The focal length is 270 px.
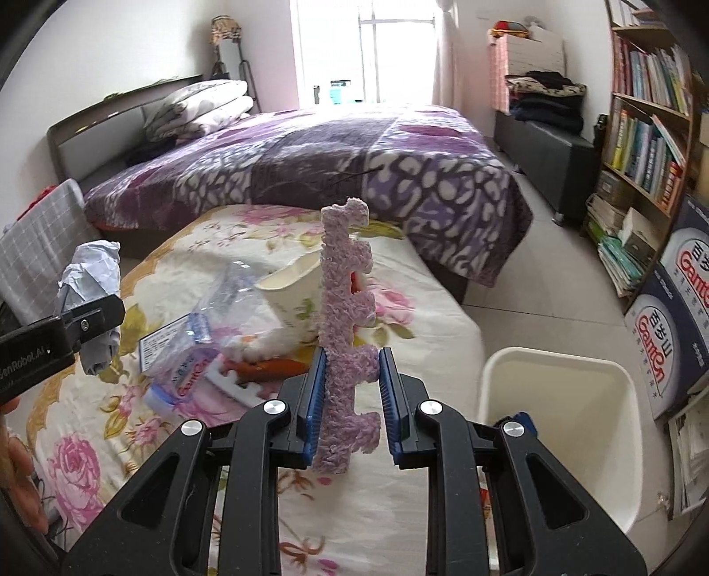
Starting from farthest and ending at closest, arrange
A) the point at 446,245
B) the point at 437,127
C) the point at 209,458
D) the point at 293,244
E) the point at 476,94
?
the point at 476,94 → the point at 437,127 → the point at 446,245 → the point at 293,244 → the point at 209,458

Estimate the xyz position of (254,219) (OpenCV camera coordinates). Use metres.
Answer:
(-0.194, -0.136, 0.494)

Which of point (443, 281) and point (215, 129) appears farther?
point (215, 129)

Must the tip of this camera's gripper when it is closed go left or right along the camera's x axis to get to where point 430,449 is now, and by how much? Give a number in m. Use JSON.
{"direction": "right", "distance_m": 0.020}

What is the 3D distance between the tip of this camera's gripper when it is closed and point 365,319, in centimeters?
2.2

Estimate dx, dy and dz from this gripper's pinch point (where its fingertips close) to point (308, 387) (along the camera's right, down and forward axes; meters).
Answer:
(-0.017, -0.002, -0.039)

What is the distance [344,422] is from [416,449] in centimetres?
5.3

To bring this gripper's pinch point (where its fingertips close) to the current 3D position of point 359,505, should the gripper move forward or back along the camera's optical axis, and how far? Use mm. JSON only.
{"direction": "forward", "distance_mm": 33}

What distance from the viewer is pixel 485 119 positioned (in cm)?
182.8

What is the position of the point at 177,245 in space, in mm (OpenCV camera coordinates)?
(-348, -87, 451)

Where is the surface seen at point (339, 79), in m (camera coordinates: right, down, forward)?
(-0.146, -1.988, 2.029)

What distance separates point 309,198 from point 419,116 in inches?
27.93

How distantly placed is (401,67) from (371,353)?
8.604 feet

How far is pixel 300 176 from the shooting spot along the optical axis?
20.36 inches

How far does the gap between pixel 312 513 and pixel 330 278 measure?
0.182 metres

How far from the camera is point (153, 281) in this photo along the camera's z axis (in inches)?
15.17

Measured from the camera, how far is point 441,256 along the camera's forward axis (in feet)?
1.635

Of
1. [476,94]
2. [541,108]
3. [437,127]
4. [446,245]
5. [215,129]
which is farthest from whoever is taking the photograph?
[476,94]

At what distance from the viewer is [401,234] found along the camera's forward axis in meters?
0.459

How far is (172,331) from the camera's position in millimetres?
280

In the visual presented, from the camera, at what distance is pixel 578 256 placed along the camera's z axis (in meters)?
0.785

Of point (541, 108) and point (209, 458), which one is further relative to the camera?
point (541, 108)

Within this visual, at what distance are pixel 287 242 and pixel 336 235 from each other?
29.3cm

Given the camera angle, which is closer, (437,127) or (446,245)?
(446,245)

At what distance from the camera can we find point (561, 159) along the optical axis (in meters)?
0.792

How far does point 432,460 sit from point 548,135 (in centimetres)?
141.3

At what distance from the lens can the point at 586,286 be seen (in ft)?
2.194
